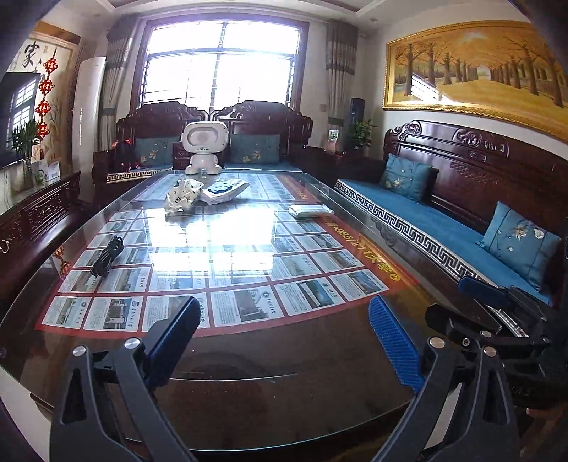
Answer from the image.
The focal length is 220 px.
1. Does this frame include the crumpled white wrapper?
yes
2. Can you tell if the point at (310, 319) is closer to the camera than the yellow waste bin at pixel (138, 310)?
yellow waste bin not visible
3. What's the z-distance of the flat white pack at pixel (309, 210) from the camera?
64.3 centimetres
